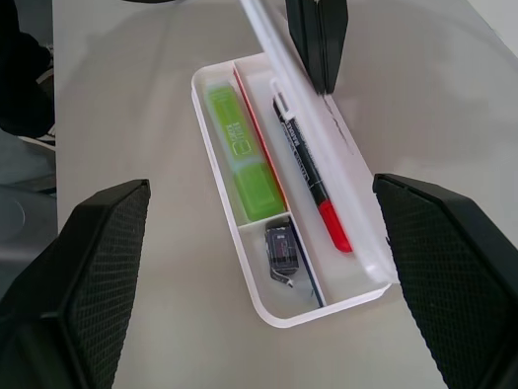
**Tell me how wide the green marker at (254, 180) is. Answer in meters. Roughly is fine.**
0.02 meters

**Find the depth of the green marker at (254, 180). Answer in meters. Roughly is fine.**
0.26 meters

